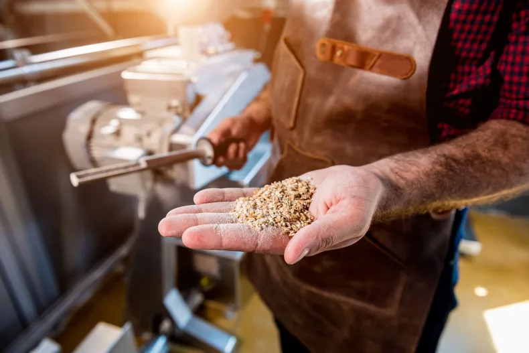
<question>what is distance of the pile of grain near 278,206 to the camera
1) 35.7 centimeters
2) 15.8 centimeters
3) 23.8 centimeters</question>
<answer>1)</answer>
